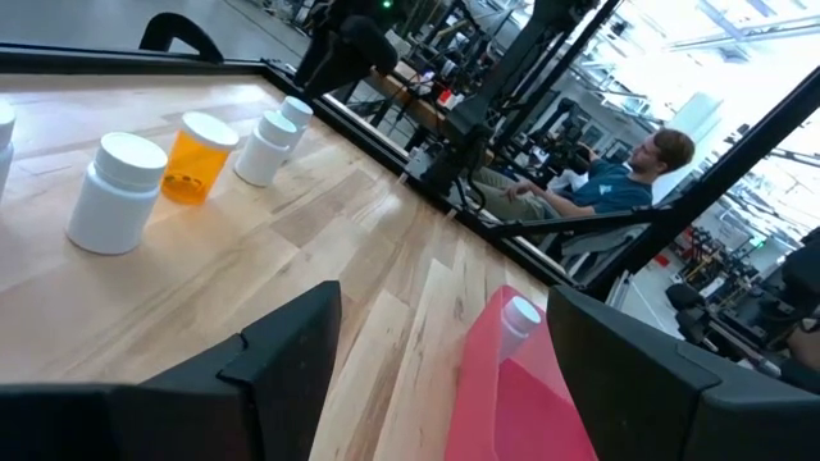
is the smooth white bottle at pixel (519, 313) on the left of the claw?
No.
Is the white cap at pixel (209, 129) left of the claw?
Yes.
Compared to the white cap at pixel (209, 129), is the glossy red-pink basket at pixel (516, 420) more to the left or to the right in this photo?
Right.
